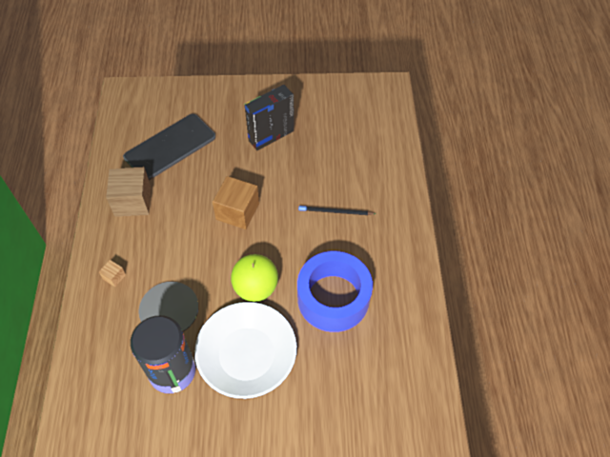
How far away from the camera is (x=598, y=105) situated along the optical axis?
2.019 metres

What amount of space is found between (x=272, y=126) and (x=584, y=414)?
102.3cm

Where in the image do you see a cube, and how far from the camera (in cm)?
[235, 202], 99.8 cm

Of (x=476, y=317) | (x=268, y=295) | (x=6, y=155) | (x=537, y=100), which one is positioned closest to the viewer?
(x=268, y=295)

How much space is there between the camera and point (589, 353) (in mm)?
1586

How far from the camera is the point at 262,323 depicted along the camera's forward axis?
0.939 m

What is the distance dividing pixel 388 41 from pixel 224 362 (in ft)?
5.078

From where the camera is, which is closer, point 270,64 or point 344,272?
point 344,272

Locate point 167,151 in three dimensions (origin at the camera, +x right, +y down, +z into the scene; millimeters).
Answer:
(-236, -132, 1107)

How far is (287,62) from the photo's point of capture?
2112mm

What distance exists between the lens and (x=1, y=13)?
2.230 meters

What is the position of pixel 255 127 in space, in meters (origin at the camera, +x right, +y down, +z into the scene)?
(-0.081, -0.168, 1.066)

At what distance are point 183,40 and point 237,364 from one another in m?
1.531

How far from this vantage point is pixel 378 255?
3.314 feet

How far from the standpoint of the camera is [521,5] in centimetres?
226.6

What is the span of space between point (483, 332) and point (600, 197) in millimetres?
570

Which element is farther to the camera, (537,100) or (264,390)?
(537,100)

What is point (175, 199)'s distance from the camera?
3.493 ft
